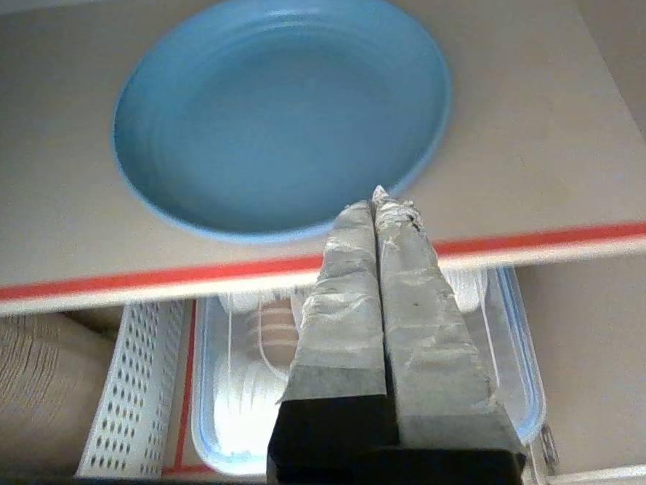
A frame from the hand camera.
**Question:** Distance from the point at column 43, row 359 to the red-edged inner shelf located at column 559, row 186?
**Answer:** 0.437m

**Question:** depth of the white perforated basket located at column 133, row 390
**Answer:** 0.522m

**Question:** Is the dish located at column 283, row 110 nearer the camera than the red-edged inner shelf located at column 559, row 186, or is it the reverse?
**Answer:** The red-edged inner shelf

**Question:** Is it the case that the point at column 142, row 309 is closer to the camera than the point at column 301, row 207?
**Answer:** No

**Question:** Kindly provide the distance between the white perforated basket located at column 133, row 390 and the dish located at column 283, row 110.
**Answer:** 0.378m

